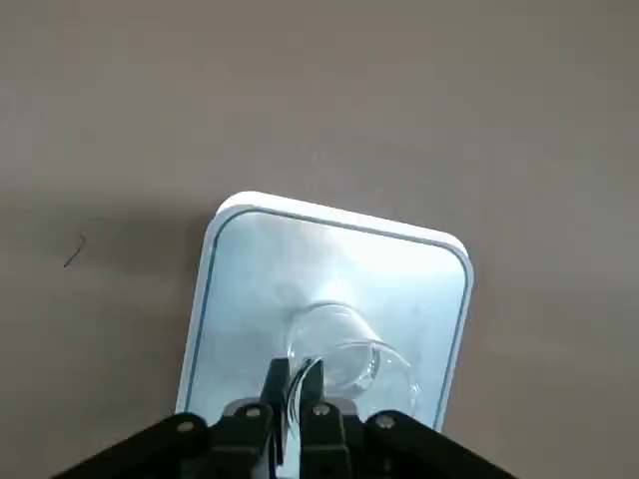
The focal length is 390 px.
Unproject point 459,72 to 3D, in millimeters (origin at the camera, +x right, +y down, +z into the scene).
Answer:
(83, -101, 230)

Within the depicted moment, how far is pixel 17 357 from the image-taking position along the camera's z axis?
216 mm

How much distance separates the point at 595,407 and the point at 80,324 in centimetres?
33.0

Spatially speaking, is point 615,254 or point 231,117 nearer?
point 231,117

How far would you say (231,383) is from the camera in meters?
0.202

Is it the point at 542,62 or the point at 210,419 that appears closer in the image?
the point at 210,419

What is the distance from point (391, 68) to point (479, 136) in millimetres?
67

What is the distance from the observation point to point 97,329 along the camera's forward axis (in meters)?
0.219

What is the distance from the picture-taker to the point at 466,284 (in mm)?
208

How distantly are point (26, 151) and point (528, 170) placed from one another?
11.46 inches

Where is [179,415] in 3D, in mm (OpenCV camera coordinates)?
(-39, 48, 106)

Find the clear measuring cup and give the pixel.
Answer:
(344,359)

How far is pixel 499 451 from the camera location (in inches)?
9.94

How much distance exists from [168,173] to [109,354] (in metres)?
0.110

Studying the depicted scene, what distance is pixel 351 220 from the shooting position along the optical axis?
0.667ft

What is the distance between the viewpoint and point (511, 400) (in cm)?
25.1

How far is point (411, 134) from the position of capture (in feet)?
0.754
